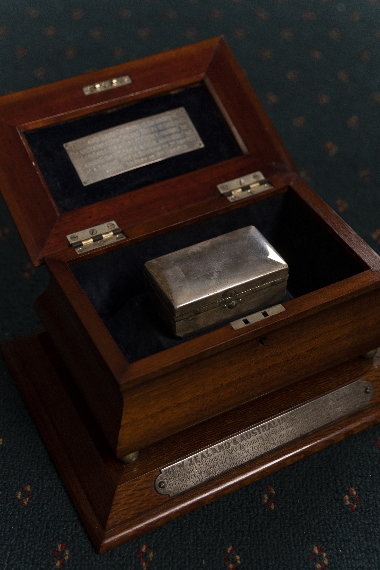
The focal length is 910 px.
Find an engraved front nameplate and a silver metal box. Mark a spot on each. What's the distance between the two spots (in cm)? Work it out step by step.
Engraved front nameplate: pixel (262, 438), depth ≈ 56.5 cm
Silver metal box: pixel (215, 281), depth ≈ 52.8 cm
Difference in the image plane ≈ 10.1 cm
Depth difference = 56.5 − 52.8 = 3.7 cm
Total distance = √(difference in the image plane² + depth difference²) = √(10.1² + 3.7²) = 10.8 cm
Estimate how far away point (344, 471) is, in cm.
57.9
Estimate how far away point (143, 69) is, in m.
0.599
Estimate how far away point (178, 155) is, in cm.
58.9
